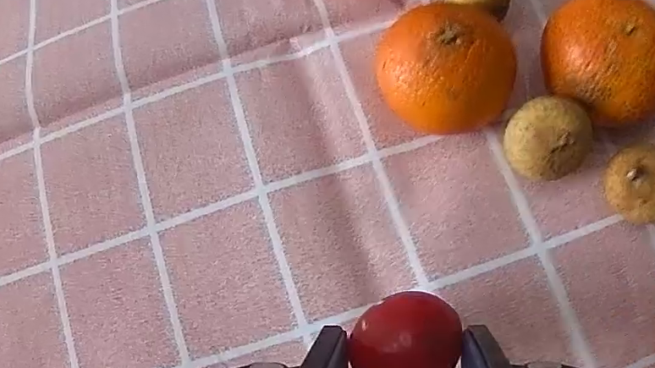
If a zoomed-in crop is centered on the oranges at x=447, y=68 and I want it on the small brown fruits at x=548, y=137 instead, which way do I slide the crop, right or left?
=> right
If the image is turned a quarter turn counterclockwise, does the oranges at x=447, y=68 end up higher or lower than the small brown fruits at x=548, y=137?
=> lower
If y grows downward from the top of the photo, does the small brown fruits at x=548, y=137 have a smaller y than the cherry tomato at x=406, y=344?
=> yes
